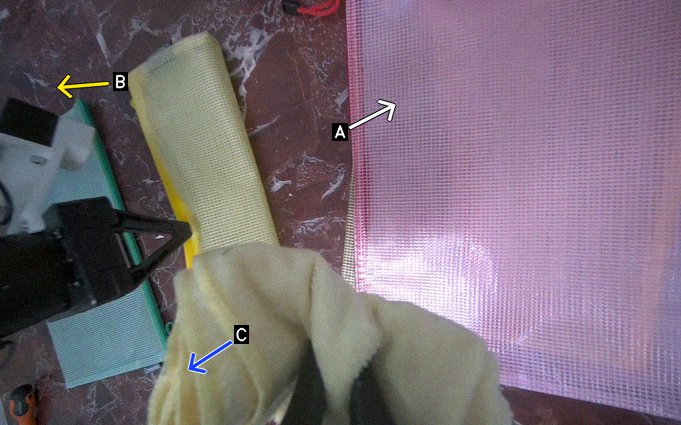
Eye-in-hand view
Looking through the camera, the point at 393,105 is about 22.1 cm away.
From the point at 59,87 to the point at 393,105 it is 47.3 cm.
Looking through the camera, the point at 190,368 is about 7.7 cm away.
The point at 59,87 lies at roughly 34.3 cm from the camera.
